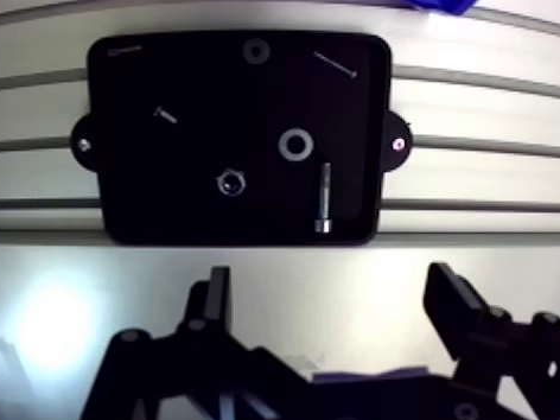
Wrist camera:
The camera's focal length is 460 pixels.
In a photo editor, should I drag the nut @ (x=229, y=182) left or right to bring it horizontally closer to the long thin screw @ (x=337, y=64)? right
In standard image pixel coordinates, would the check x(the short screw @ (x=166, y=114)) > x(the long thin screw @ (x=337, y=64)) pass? no
